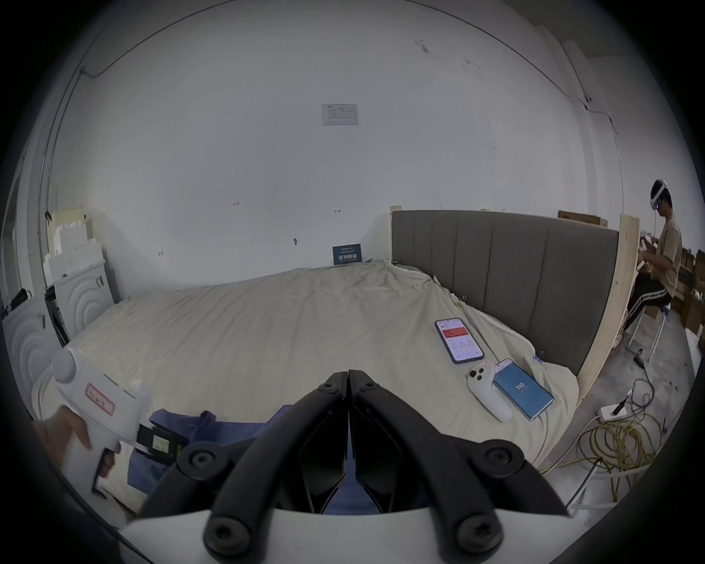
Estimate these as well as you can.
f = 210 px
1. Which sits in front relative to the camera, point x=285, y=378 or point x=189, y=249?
point x=285, y=378
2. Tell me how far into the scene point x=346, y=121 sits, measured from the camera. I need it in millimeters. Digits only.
1036
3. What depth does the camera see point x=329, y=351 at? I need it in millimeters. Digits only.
481
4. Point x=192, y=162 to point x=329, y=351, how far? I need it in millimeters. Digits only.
1384
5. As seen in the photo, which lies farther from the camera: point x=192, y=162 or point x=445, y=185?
point x=445, y=185
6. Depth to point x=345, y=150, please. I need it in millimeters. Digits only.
1098
